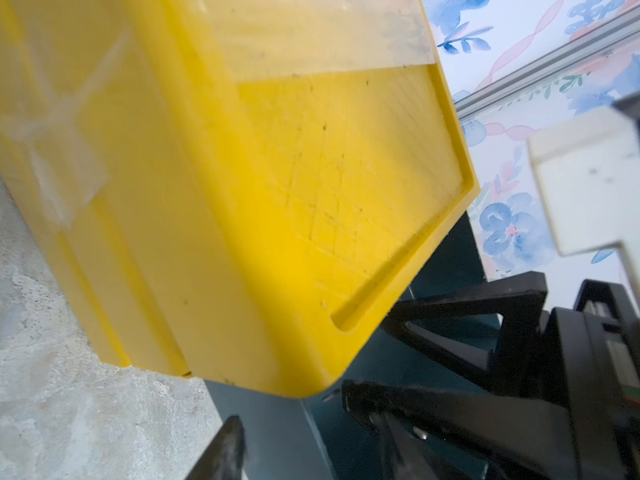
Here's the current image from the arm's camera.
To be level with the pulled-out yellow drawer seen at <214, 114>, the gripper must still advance 1.0 centimeters.
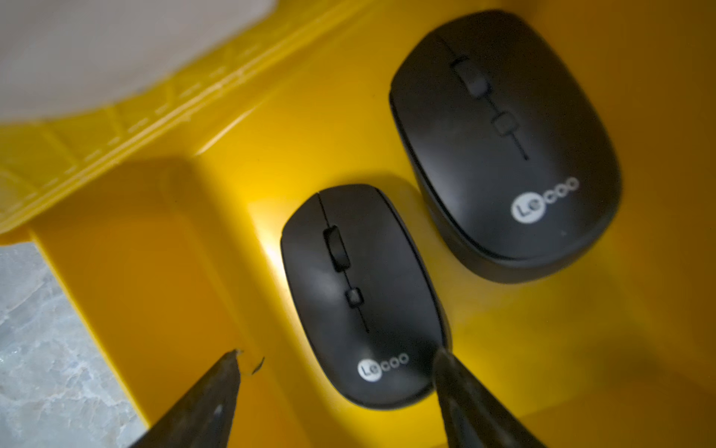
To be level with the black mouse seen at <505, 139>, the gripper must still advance 2.6 centimeters.
